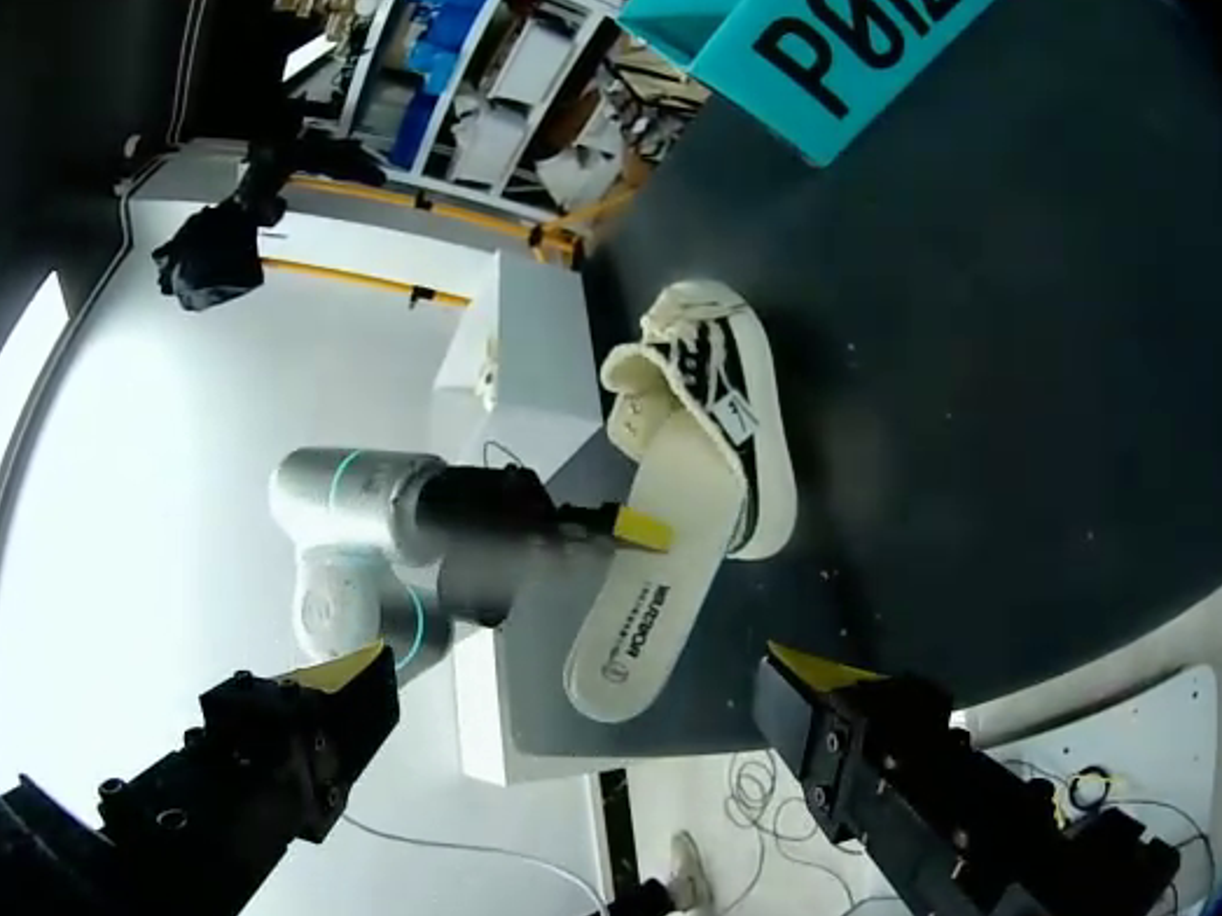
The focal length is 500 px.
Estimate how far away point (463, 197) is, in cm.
217.3
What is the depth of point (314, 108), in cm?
204.6
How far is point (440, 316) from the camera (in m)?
2.076
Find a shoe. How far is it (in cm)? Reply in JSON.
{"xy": [699, 361], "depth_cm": 35.1}
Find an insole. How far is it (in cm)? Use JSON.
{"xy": [648, 606], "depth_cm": 30.5}
